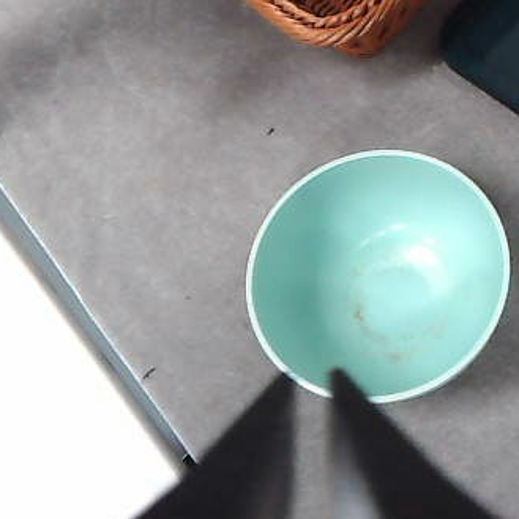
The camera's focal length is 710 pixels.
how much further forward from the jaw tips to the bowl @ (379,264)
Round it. The bowl @ (379,264): 9 in.
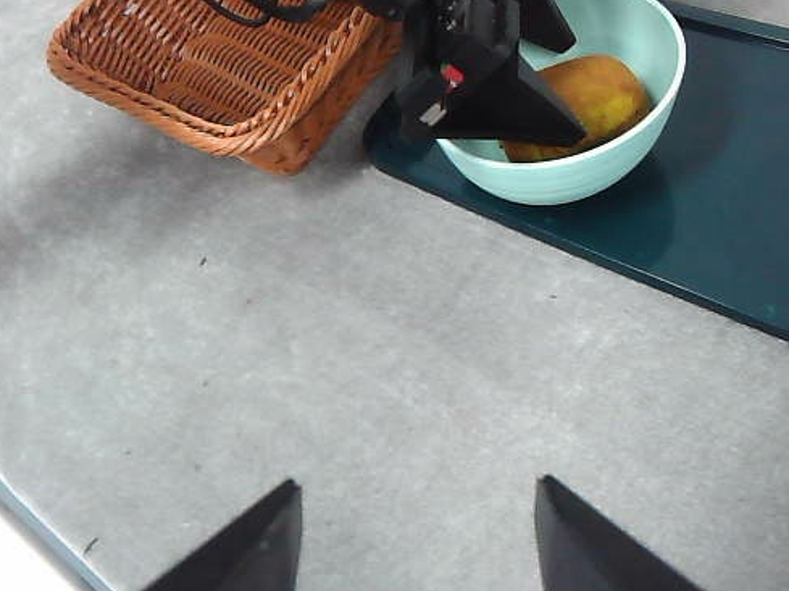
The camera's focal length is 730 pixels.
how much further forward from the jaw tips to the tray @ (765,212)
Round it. The tray @ (765,212): 9 in.
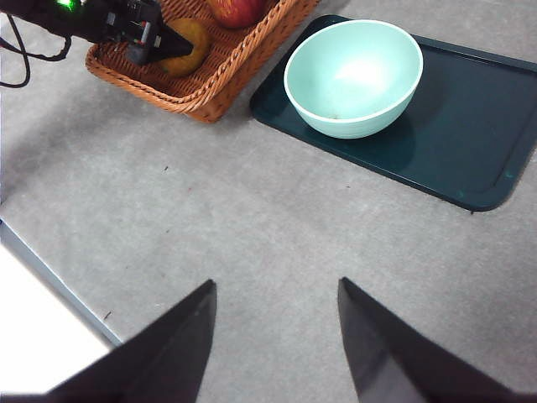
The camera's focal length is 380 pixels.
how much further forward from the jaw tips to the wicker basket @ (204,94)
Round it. The wicker basket @ (204,94): 11 in.
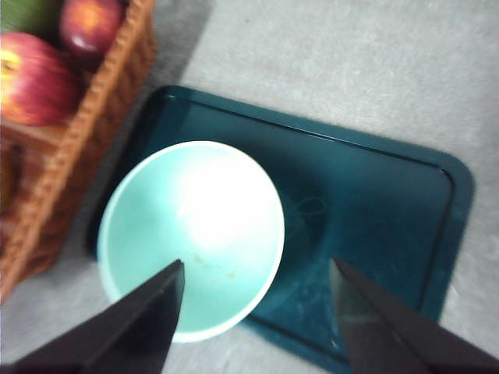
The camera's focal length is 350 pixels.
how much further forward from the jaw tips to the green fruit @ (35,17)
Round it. The green fruit @ (35,17): 9 in.
